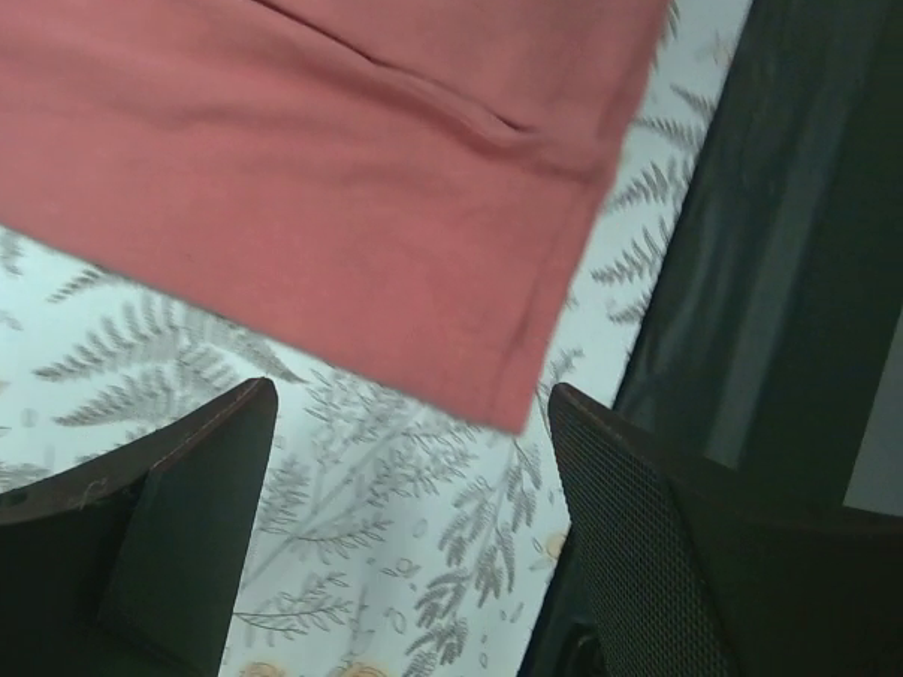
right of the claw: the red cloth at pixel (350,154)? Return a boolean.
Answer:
False
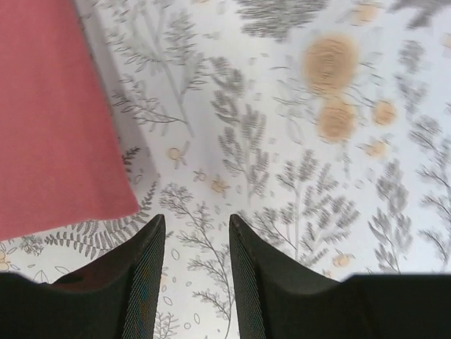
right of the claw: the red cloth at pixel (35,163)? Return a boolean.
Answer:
False
